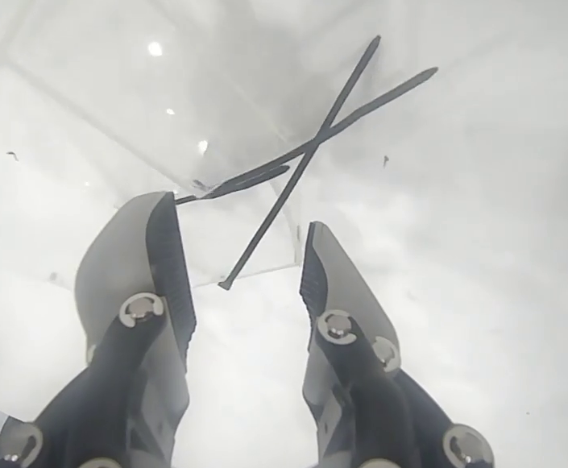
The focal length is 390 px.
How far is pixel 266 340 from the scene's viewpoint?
226 millimetres

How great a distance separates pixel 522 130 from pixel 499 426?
18.5 centimetres

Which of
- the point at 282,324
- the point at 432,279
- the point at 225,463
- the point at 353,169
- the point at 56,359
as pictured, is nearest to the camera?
the point at 353,169

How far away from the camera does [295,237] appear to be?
0.166 m

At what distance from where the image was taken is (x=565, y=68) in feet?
0.346

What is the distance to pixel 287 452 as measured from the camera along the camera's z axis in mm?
341

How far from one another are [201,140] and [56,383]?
0.361m

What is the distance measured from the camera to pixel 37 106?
0.490 feet

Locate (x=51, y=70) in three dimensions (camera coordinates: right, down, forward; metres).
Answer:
(-0.088, -0.063, 0.137)

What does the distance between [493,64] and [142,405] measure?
4.80 inches

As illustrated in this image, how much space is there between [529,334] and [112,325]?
171mm

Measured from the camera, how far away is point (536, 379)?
0.191 meters

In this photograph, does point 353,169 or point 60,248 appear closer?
point 353,169

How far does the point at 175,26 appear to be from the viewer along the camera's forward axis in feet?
0.390

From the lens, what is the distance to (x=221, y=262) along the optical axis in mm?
188

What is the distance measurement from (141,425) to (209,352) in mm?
189

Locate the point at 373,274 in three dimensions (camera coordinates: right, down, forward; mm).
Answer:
(38, 17, 169)

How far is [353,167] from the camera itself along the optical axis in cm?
13.8

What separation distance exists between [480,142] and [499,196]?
22 mm

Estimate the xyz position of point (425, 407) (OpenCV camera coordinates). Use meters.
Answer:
(0.029, 0.035, 0.080)

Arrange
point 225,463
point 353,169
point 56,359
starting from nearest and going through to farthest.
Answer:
point 353,169 → point 56,359 → point 225,463

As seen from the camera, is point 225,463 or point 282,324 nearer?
point 282,324

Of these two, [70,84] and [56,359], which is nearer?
[70,84]
